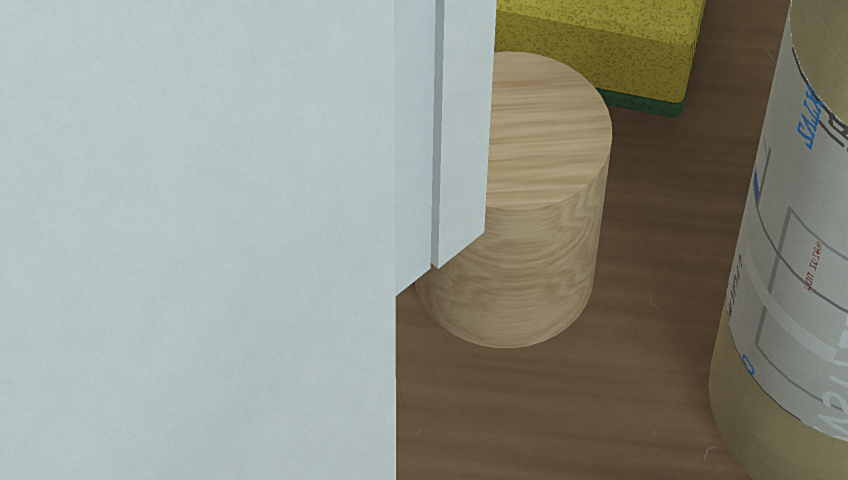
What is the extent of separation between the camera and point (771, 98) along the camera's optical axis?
49.2cm

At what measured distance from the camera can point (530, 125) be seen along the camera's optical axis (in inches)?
22.00

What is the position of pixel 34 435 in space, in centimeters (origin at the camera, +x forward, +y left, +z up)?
(29.4, 5.1, -2.6)

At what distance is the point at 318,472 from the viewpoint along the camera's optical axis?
37.1 cm

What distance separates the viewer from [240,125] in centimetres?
28.2

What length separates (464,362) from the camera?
0.595 m

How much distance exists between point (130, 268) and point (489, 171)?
0.272 meters

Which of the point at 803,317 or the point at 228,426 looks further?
the point at 803,317

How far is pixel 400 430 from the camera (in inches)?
22.98

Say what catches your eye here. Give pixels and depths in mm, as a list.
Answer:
- cylinder [530,210]: 545 mm

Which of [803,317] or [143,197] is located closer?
[143,197]

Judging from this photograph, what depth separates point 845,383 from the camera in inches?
20.39

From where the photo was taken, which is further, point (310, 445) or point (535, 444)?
point (535, 444)

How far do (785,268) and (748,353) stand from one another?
0.145 ft

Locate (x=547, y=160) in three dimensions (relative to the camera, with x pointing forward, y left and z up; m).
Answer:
(0.553, -0.030, 0.020)

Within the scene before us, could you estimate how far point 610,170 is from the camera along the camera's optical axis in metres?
0.631

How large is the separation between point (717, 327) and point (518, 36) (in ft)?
0.325

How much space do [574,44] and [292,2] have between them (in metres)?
0.357
